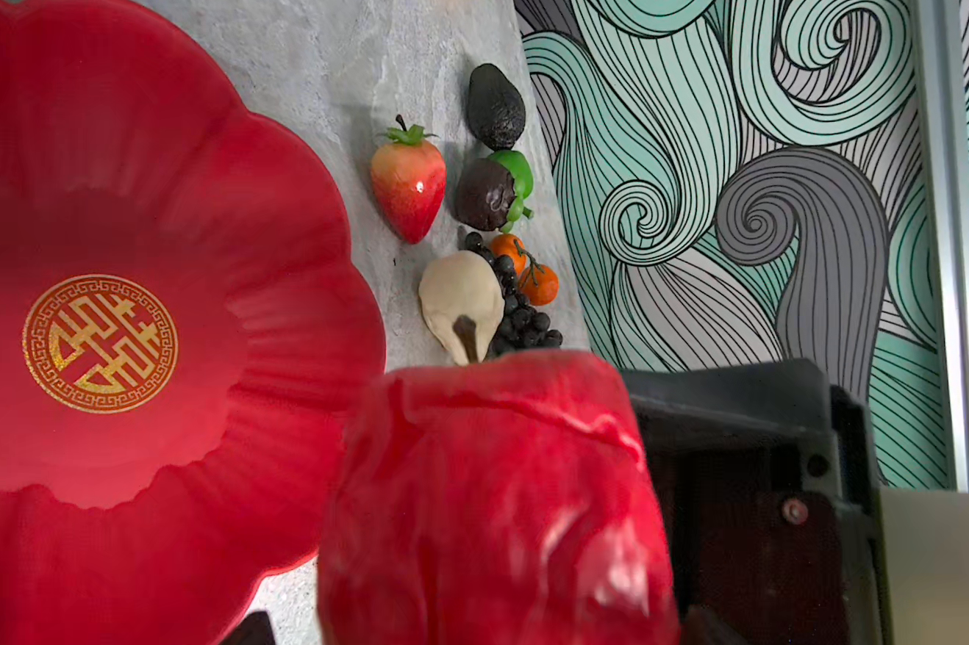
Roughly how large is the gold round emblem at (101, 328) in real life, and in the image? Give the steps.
Real size ≈ 6.0 cm
Endpoints: (93, 413), (107, 275)
Apparent size = sqrt((107 - 93)^2 + (413 - 275)^2) = 139 px
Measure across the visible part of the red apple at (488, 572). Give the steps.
Real size ≈ 5.8 cm
Endpoints: (317, 596), (667, 548)
Apparent size = sqrt((667 - 317)^2 + (596 - 548)^2) = 353 px
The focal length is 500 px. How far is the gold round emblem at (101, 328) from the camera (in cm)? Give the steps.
Depth = focal length * real size / apparent size = 500 * 6.0 / 139 = 21.6 cm
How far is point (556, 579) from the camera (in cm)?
7.3
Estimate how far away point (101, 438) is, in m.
0.221
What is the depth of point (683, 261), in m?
0.691
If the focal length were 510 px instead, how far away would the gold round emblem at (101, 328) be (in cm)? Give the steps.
Depth = focal length * real size / apparent size = 510 * 6.0 / 139 = 22.0 cm
